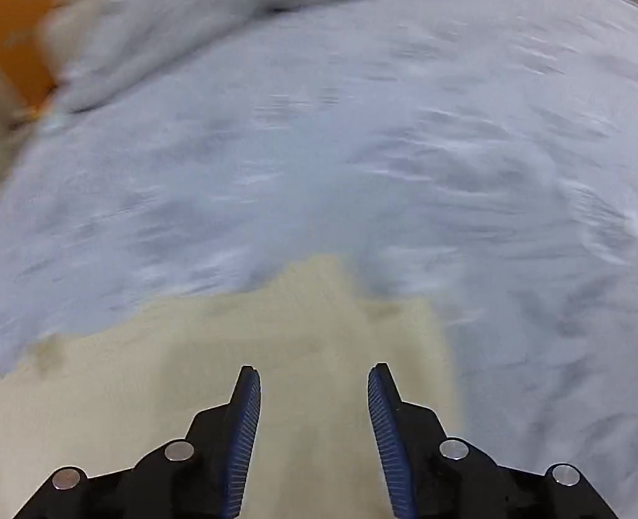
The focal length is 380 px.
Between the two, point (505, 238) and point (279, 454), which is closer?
point (279, 454)

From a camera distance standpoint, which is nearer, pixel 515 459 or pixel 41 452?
pixel 515 459

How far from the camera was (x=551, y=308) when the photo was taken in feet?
0.655

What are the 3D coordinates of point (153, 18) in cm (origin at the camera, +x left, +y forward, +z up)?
(47.3, 89.2, 71.4)

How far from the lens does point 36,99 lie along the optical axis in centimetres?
140.5

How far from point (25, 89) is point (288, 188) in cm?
220.0

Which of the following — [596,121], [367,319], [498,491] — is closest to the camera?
[498,491]

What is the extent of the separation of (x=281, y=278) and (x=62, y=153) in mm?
725

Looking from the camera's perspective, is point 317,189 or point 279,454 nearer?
point 279,454

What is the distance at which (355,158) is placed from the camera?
342 millimetres

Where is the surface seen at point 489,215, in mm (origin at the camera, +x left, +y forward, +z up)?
(-122, 257, 33)

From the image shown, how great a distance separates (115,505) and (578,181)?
33.4cm

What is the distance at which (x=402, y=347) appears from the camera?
21.5 cm

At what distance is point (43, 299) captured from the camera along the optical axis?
1.198 ft

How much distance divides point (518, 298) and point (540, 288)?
0.017m

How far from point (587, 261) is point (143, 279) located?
0.357 meters

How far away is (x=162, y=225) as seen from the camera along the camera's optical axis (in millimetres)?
370

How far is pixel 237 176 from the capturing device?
382 mm

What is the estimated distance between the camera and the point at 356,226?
0.942ft

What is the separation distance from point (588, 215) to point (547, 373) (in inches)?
5.14

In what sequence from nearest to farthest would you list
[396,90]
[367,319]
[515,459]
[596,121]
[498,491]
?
1. [498,491]
2. [515,459]
3. [367,319]
4. [596,121]
5. [396,90]

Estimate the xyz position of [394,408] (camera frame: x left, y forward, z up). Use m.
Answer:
(-0.020, 0.094, -0.039)

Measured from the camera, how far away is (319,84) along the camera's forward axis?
0.472 metres
